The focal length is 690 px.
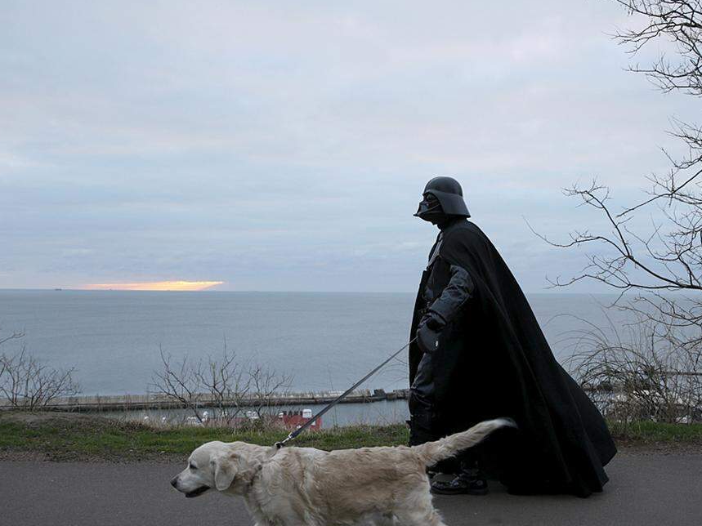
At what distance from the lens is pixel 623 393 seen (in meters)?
10.4

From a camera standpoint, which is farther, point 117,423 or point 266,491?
point 117,423

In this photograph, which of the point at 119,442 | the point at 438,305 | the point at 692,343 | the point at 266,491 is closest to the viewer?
the point at 266,491

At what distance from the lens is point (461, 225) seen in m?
6.62

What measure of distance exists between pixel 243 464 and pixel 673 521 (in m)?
3.72

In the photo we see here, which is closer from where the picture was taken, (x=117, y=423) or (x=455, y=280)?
(x=455, y=280)

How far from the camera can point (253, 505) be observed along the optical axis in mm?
4759

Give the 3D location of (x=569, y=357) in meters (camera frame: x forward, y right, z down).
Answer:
(10.74, 3.45, 1.49)

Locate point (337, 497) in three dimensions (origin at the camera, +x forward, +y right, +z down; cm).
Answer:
(470, -9, 162)

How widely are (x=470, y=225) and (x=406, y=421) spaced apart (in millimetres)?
4001

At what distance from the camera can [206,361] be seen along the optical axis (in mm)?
44392

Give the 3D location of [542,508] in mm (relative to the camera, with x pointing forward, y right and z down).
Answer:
(6031, 1709, 2194)

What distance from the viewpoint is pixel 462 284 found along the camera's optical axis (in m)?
6.23

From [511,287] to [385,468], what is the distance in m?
2.58

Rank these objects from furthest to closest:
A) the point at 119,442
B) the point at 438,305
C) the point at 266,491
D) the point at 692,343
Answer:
the point at 692,343 > the point at 119,442 > the point at 438,305 > the point at 266,491

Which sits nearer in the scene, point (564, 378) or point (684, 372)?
point (564, 378)

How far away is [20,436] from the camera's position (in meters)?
8.32

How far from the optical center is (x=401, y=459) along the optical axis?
15.9 ft

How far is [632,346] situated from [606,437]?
14.9ft

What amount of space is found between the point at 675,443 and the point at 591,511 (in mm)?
2926

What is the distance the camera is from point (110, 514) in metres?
5.84

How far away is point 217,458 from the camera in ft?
15.5

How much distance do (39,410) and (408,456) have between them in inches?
322
